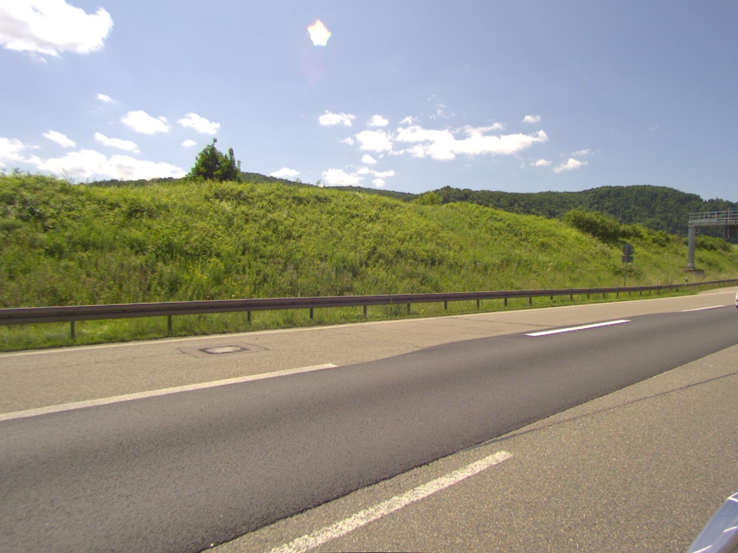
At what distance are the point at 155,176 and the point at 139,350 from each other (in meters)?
13.7

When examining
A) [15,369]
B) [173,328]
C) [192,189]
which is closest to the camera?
[15,369]

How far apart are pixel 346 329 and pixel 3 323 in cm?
712

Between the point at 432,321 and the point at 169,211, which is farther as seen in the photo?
the point at 169,211

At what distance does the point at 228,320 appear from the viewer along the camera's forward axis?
11906 mm

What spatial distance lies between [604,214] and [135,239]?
5241cm

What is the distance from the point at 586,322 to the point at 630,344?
4388mm

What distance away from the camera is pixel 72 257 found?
44.8 ft

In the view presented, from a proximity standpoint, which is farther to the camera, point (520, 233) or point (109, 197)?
point (520, 233)

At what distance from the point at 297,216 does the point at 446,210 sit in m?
15.5

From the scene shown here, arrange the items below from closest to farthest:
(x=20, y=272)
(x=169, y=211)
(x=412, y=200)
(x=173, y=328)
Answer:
1. (x=173, y=328)
2. (x=20, y=272)
3. (x=169, y=211)
4. (x=412, y=200)

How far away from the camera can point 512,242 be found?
3282cm

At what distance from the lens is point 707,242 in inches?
3071

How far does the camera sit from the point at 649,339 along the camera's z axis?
10.1 m

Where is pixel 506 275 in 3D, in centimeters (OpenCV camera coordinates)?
(776, -7, 2575)

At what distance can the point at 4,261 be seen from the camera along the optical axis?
12422 mm

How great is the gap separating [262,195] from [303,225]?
280 cm

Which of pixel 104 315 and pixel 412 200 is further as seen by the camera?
pixel 412 200

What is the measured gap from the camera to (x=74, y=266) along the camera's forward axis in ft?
43.4

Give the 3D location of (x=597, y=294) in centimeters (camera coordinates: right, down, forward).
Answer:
(1301, 99, 2594)

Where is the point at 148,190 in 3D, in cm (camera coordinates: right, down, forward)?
(-959, -361, 2003)

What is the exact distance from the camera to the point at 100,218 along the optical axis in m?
15.5

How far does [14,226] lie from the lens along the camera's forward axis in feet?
44.3
